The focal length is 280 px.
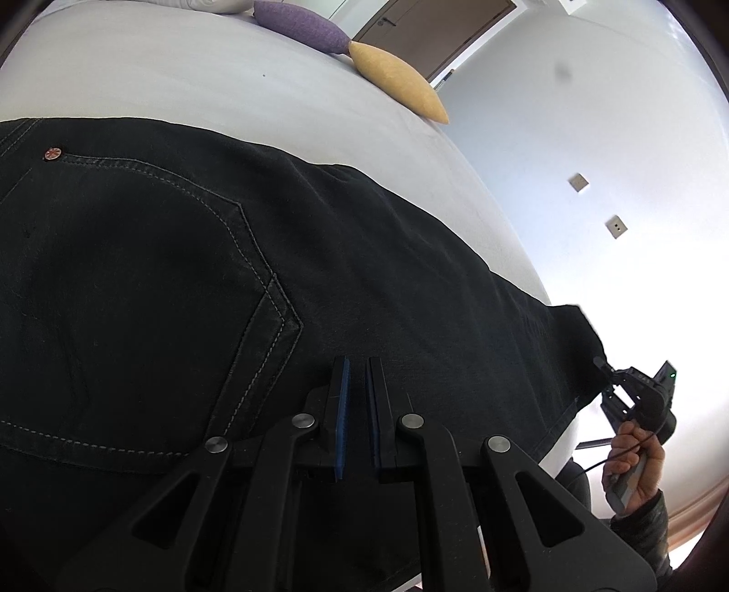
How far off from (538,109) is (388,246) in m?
2.443

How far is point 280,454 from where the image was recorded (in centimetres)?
6.3

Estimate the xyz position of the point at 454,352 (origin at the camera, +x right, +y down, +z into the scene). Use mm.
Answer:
(66, 37, 181)

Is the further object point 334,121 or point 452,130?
point 452,130

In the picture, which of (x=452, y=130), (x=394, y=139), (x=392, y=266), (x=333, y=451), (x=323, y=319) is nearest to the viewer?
(x=333, y=451)

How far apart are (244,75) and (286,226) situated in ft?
0.969

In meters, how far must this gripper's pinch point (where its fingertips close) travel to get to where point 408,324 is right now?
0.050

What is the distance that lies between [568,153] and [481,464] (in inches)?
84.46

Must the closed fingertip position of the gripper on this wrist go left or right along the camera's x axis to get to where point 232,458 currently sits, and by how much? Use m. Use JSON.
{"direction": "left", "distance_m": 0.034}

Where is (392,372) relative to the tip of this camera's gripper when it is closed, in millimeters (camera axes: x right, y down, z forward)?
(19, 5, 14)

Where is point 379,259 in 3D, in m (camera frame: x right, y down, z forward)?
(0.014, -0.023, 0.176)

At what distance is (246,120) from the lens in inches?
8.01

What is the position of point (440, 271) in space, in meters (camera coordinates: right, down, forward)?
(0.064, -0.019, 0.213)

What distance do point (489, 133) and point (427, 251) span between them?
96.92 inches

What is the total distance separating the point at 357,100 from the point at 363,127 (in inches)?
6.65

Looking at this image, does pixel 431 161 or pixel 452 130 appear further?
pixel 452 130

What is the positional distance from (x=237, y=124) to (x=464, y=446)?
0.854ft

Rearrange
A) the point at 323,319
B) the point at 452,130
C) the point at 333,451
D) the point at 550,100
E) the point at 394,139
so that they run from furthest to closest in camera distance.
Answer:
the point at 452,130 > the point at 550,100 > the point at 394,139 > the point at 323,319 > the point at 333,451

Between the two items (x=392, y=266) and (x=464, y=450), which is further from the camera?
(x=392, y=266)

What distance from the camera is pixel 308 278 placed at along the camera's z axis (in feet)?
0.458

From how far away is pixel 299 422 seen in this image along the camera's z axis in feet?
0.255

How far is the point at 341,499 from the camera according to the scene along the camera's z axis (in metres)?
0.095

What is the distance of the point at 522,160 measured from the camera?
1.658 meters

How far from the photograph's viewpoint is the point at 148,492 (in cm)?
4.3

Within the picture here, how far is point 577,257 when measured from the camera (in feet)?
4.292

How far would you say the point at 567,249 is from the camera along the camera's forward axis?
136.0cm

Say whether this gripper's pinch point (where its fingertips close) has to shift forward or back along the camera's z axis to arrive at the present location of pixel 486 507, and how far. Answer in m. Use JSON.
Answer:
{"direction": "back", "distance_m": 0.077}
